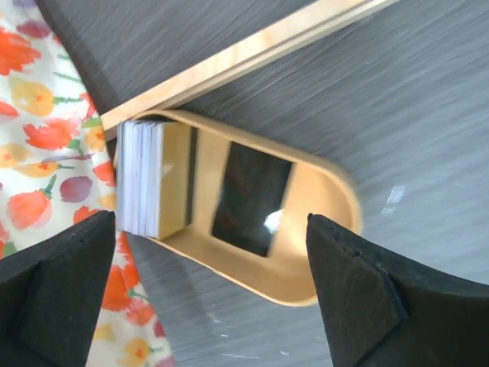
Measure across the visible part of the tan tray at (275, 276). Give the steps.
True span ≈ 10.8 cm
Edges: (213, 270), (260, 137)
Span in pixels = sqrt((260 - 213)^2 + (270 - 137)^2) = 141 px
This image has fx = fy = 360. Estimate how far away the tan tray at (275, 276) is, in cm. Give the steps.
Distance from the camera = focal length * true span / span in pixels = 360 * 10.8 / 141 = 27.6 cm
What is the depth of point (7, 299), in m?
0.074
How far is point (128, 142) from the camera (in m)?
0.266
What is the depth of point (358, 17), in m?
0.229
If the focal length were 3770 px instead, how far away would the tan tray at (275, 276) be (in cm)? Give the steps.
Distance from the camera = focal length * true span / span in pixels = 3770 * 10.8 / 141 = 288.8 cm
